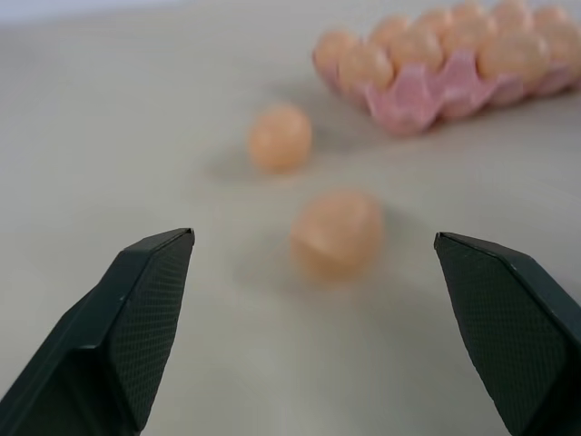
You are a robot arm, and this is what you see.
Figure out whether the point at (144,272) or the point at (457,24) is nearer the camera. the point at (144,272)
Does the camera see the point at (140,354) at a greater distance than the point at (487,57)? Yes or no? no
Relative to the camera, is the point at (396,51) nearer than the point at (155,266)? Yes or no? no
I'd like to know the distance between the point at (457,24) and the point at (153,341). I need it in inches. 12.5 inches
